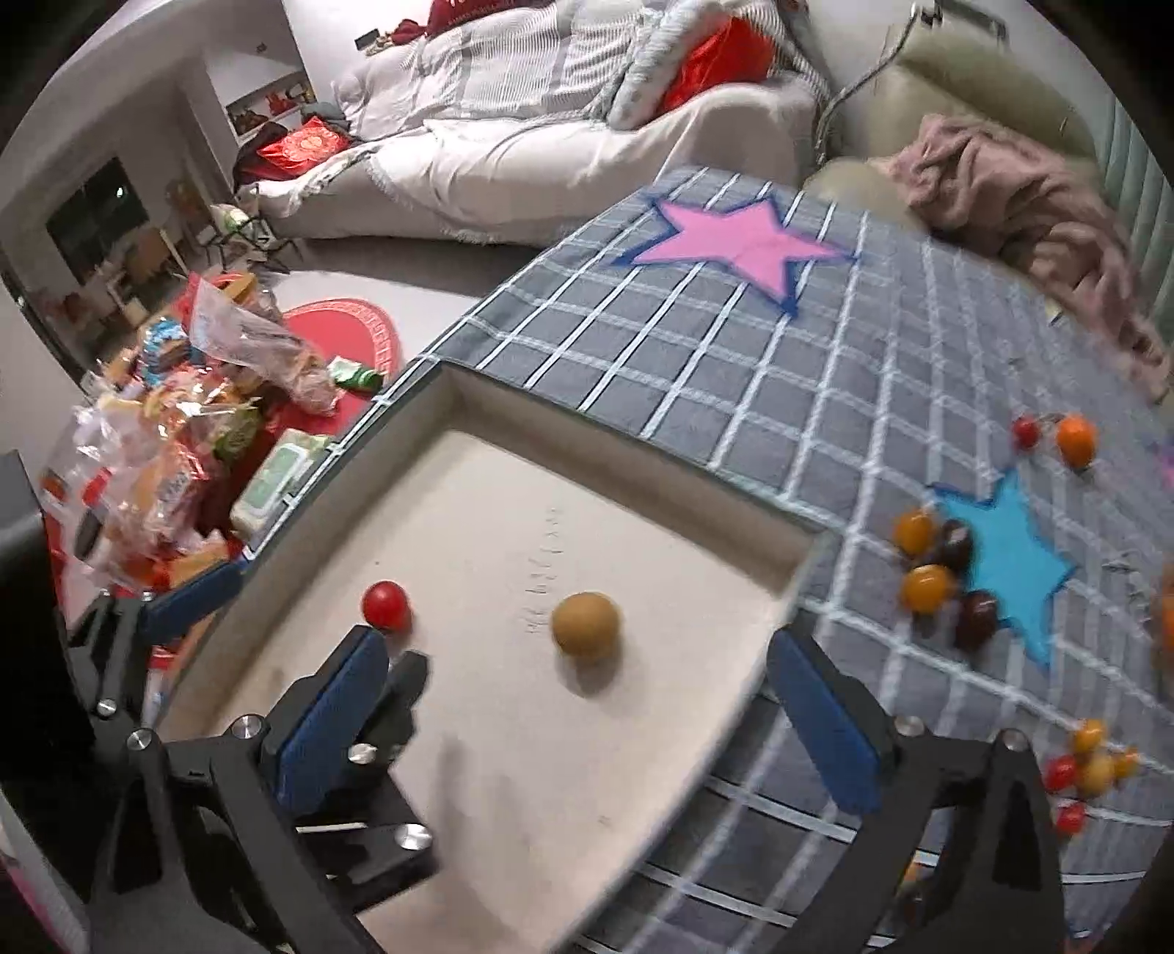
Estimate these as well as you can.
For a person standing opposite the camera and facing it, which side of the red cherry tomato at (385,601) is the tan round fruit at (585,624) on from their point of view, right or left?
left

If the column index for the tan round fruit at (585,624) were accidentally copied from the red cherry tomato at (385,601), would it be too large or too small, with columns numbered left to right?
too small

